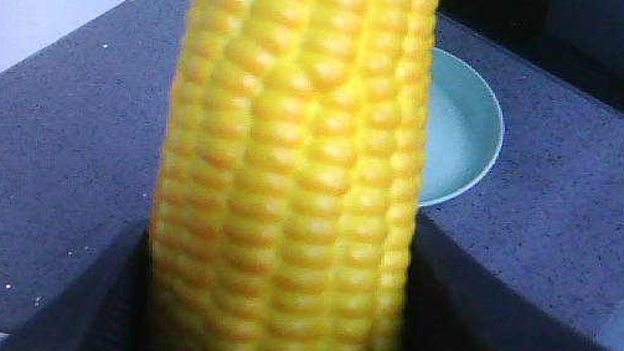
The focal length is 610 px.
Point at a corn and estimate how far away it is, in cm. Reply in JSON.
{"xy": [290, 180], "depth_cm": 9.1}
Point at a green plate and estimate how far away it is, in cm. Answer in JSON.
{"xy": [464, 112], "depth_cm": 58.8}
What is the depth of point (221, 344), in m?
0.07
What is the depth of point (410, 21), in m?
0.10
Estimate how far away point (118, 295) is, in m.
0.10
